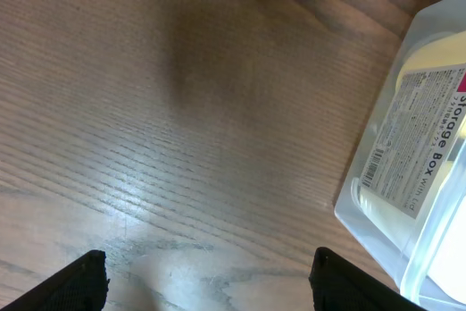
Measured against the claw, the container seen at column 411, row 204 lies right.
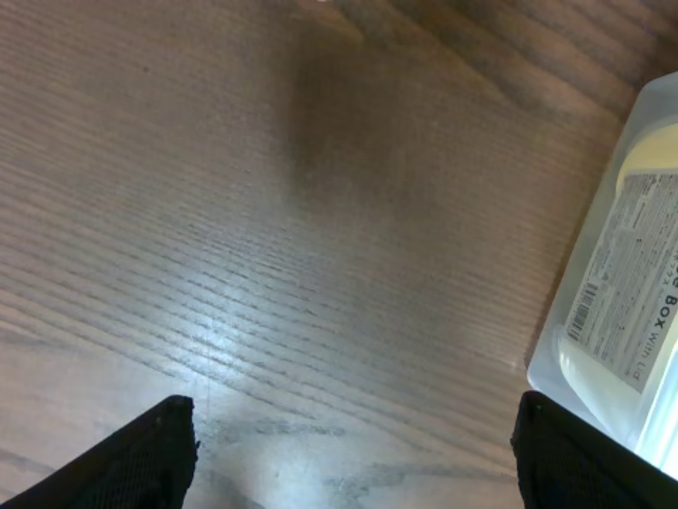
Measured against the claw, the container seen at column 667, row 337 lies right.
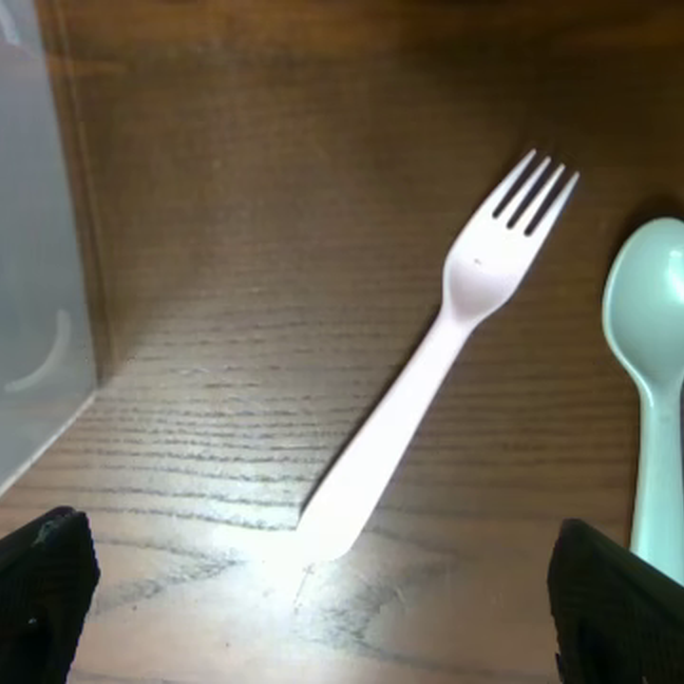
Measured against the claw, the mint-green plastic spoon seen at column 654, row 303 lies right.
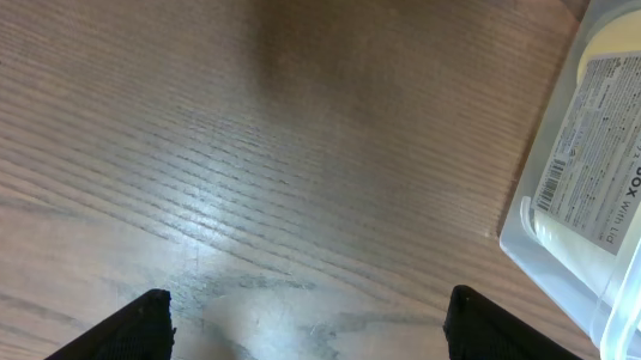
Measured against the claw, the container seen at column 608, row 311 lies right.
